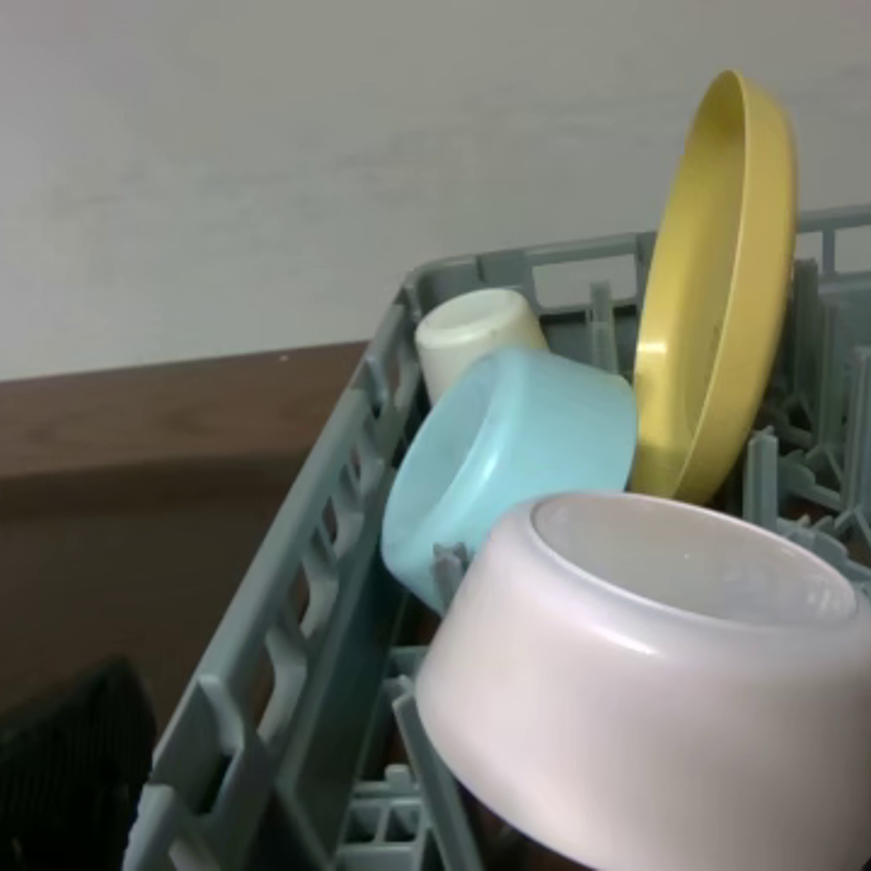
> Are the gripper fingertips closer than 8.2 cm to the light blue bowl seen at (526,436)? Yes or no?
No
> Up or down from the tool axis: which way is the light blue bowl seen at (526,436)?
Down
